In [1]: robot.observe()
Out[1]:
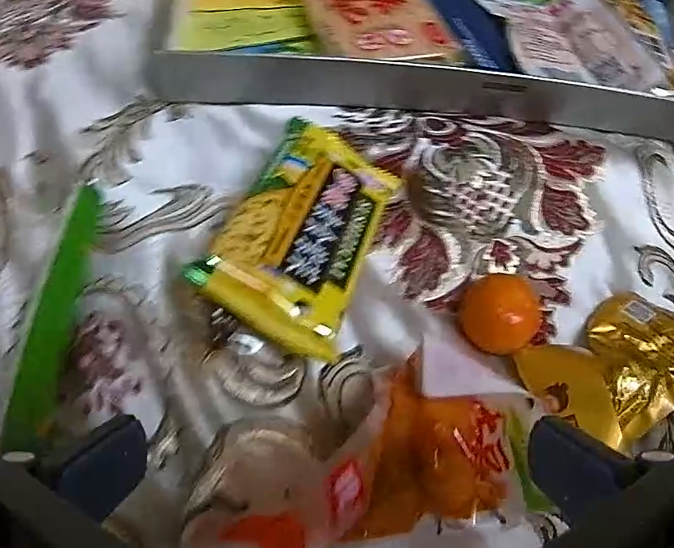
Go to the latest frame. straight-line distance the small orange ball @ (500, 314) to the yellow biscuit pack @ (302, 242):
88 millimeters
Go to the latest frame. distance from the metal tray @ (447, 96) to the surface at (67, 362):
228 millimeters
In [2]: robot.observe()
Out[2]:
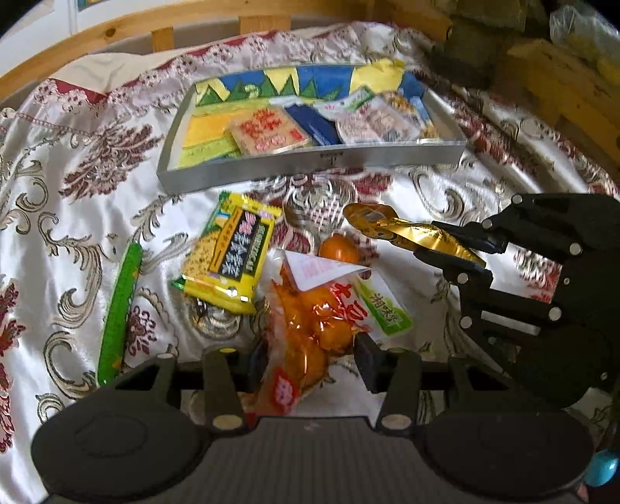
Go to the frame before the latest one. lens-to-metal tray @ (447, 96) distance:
306 millimeters
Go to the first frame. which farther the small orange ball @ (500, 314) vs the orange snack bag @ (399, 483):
The small orange ball
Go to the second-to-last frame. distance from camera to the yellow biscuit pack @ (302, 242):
219 millimeters
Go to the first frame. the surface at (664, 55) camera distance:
325 millimeters
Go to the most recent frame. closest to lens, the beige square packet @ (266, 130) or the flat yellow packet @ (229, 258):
The flat yellow packet
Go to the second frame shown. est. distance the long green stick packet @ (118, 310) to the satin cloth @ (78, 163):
323 millimeters
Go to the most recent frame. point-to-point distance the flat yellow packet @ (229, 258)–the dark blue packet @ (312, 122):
229 millimeters
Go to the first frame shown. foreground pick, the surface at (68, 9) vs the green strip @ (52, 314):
The green strip @ (52, 314)
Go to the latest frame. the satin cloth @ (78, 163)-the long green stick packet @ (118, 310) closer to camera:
The long green stick packet
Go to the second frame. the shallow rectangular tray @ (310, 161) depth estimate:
283 millimeters
